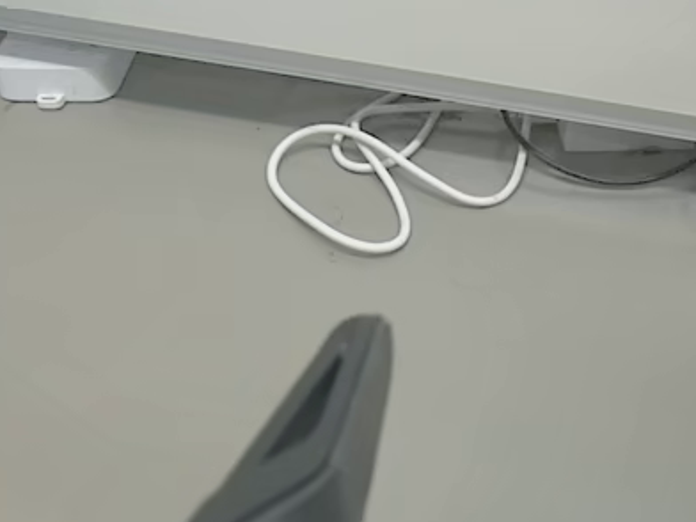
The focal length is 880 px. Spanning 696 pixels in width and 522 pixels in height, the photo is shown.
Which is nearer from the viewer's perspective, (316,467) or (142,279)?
(316,467)

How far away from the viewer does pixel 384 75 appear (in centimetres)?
66.2

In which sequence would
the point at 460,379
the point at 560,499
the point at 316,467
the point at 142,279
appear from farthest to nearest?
the point at 142,279
the point at 460,379
the point at 560,499
the point at 316,467

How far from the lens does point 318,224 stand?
64.8cm

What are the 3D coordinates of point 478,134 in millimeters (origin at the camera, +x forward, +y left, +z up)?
(721, -106, 105)

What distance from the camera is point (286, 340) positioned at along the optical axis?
0.57m

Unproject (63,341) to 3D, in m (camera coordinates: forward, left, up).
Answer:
(0.588, 0.170, -0.051)

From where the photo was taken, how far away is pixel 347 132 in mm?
702

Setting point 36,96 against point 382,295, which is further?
point 36,96

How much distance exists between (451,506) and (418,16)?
33.9 cm

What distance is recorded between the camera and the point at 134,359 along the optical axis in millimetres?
571

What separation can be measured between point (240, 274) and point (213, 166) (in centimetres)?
12.9

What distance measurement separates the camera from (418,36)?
2.067ft

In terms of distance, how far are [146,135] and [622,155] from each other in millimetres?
378

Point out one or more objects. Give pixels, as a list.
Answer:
- white cable (380, 176)

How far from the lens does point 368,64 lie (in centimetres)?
66.1

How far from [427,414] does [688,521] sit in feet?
0.54

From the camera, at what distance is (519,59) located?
0.61 m
